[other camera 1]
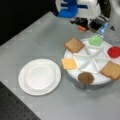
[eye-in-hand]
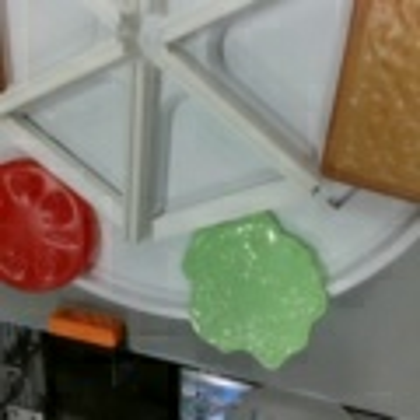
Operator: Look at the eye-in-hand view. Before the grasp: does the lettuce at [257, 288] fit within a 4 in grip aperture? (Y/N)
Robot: Y
